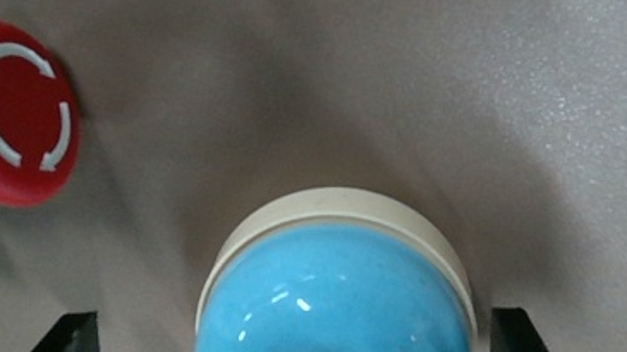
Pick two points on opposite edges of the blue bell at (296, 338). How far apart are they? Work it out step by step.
Physical size ~ 5.7 cm
Edge pixels: (196, 338), (476, 338)
Size in the image = 476 - 196 = 280 px
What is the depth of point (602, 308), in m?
0.154
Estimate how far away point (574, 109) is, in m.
0.145
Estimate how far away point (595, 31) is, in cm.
14.1
